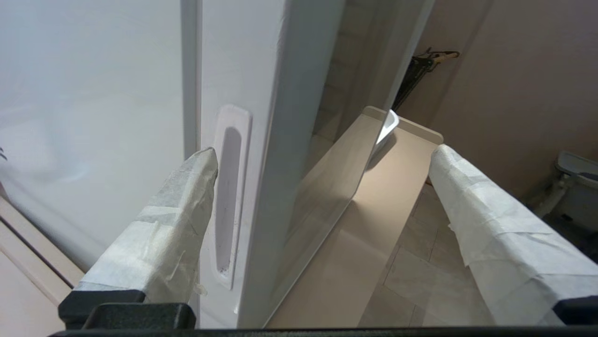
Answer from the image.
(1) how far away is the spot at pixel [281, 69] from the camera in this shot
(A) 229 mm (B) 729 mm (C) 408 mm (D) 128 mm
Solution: D
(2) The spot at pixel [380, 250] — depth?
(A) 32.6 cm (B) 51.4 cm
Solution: B
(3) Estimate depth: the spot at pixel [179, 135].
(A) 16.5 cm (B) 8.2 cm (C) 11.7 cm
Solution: A
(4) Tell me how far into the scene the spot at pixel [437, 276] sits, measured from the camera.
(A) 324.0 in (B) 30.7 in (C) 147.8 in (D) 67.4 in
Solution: D
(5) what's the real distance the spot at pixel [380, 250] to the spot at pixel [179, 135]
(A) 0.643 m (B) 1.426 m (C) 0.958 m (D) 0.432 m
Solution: D
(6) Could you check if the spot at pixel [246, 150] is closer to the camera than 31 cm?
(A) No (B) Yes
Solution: B
